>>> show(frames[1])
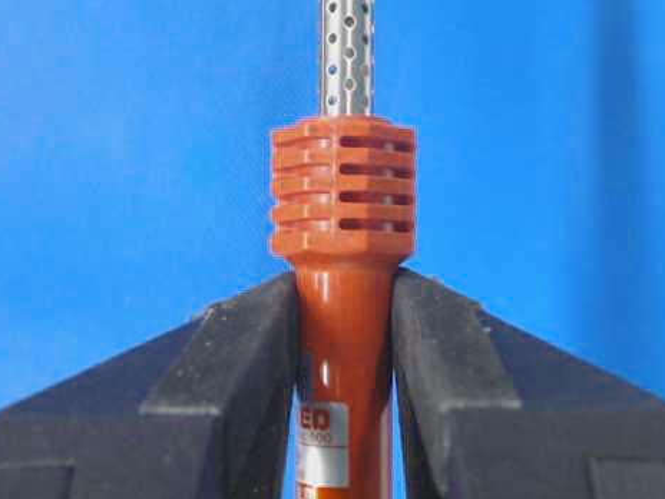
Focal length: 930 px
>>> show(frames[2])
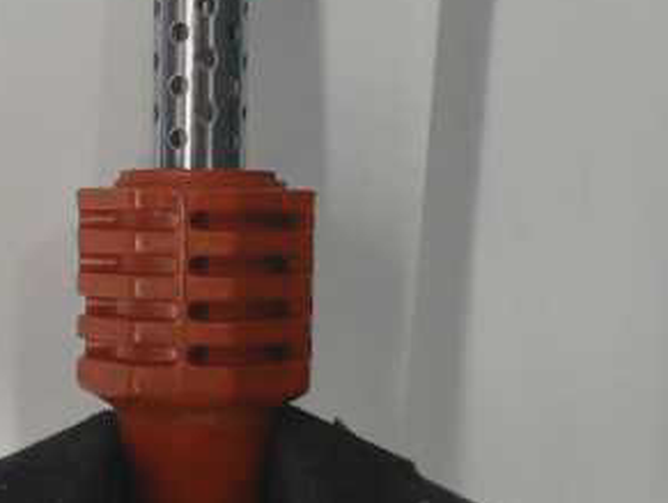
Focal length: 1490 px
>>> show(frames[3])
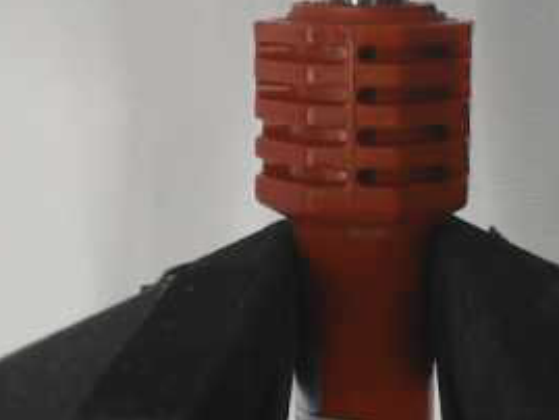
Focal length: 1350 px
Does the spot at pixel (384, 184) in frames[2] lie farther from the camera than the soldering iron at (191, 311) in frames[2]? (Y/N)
Y.
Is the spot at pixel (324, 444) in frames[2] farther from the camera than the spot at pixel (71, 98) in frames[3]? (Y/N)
N.
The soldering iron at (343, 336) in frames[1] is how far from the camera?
Approx. 15.1 centimetres.
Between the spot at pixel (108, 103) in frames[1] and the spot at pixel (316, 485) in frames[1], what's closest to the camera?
The spot at pixel (316, 485) in frames[1].
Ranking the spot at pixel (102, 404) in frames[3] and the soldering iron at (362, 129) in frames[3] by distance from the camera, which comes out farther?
The soldering iron at (362, 129) in frames[3].
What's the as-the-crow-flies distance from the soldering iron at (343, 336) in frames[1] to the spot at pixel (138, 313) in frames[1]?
Approx. 9.5 centimetres.
